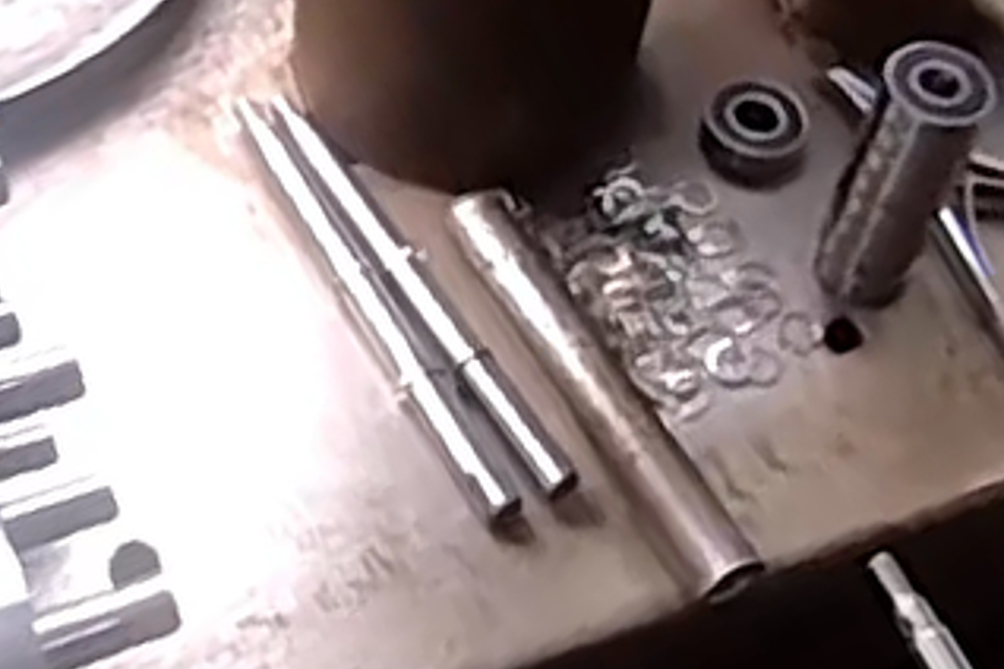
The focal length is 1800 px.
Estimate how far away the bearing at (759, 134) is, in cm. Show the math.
Edge pixels: (698, 134), (808, 134)
Actual span: about 3.6 cm
Apparent span = 808 - 698 = 110 px
Distance = focal length * actual span / apparent span = 1800 * 3.6 / 110 = 58.9 cm
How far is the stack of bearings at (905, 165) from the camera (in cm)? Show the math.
Edge pixels: (956, 47), (830, 315)
Actual span: about 8.8 cm
Apparent span = sqrt((956 - 830)^2 + (315 - 47)^2) = 296 px
Distance = focal length * actual span / apparent span = 1800 * 8.8 / 296 = 53.5 cm
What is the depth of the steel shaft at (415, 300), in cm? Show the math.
Edge pixels: (260, 102), (543, 503)
Actual span: about 14.8 cm
Apparent span = sqrt((543 - 260)^2 + (503 - 102)^2) = 491 px
Distance = focal length * actual span / apparent span = 1800 * 14.8 / 491 = 54.3 cm
